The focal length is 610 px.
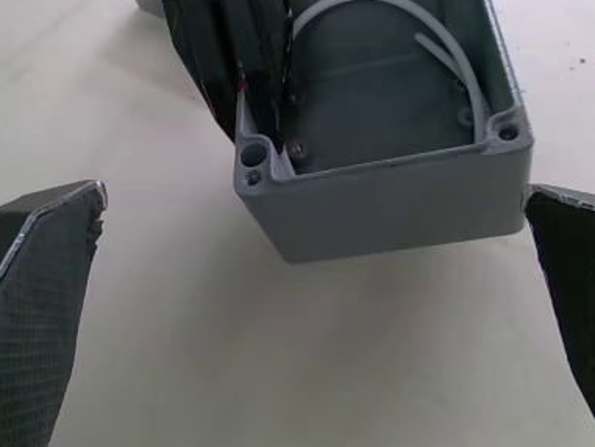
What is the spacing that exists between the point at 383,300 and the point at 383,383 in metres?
0.023

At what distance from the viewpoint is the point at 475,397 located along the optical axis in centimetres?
16.7

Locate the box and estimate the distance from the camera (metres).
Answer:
(383, 133), 0.179 metres

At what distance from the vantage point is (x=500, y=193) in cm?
14.5

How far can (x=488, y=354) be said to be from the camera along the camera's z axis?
0.171m

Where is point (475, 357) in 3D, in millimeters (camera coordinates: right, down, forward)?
(48, 36, 172)

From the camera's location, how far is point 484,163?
5.23 inches

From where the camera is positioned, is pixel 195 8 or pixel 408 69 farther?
pixel 408 69

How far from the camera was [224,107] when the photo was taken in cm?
16.4

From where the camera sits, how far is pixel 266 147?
0.151 meters

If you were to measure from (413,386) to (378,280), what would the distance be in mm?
32

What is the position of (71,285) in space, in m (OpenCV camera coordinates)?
(-0.033, 0.009, 0.089)

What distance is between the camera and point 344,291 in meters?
0.187

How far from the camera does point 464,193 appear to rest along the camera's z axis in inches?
5.68

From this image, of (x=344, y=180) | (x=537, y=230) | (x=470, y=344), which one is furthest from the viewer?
(x=470, y=344)

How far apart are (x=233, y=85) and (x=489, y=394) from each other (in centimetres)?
10.6

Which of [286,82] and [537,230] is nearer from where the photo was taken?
[537,230]

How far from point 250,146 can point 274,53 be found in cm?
2.7
